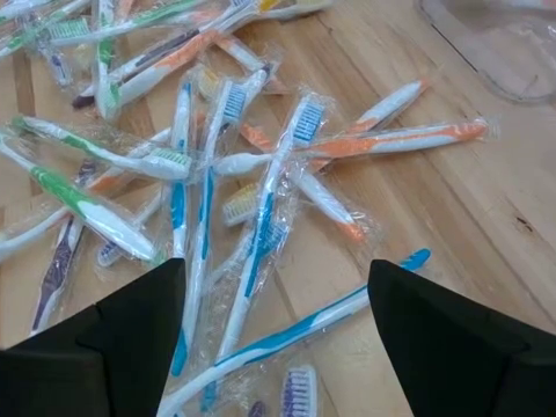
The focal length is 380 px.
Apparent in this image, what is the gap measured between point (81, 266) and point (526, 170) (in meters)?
0.28

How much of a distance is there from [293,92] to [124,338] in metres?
0.26

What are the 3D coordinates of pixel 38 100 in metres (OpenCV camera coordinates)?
(-0.200, -0.091, 0.296)

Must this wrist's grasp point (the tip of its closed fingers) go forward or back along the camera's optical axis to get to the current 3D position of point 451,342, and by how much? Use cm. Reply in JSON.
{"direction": "back", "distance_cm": 3.6}

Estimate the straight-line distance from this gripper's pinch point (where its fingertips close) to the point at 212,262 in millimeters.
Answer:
109

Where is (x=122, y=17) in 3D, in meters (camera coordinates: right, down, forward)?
(-0.142, -0.173, 0.329)

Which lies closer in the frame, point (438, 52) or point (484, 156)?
point (484, 156)

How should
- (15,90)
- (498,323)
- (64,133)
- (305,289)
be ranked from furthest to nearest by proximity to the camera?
(15,90)
(64,133)
(305,289)
(498,323)

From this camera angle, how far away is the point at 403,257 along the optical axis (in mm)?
224

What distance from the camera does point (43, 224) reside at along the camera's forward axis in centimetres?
22.6

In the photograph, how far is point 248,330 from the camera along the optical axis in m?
0.20

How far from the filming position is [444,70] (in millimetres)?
296

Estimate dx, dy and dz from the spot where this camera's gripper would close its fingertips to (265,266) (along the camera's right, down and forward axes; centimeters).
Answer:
(-0.7, 1.4, 10.6)

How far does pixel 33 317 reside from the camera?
0.21 meters

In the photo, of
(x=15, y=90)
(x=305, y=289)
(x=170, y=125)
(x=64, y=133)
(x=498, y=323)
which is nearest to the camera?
(x=498, y=323)

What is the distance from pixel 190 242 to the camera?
0.21m

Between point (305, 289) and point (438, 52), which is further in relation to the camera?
point (438, 52)

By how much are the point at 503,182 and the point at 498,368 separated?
0.22 meters

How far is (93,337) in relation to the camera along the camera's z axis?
6.0cm

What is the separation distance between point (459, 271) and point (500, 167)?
0.08 m

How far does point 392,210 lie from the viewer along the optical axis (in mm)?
239

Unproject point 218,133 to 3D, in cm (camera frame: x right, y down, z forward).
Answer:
(-3.9, -4.8, 24.0)

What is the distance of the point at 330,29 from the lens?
32.4 centimetres

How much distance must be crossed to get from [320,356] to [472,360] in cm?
13.9

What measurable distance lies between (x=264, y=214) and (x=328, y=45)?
0.576 feet

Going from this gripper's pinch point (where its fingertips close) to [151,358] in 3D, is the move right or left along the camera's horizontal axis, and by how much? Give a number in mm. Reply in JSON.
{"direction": "left", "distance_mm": 27}

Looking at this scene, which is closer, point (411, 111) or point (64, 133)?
point (64, 133)
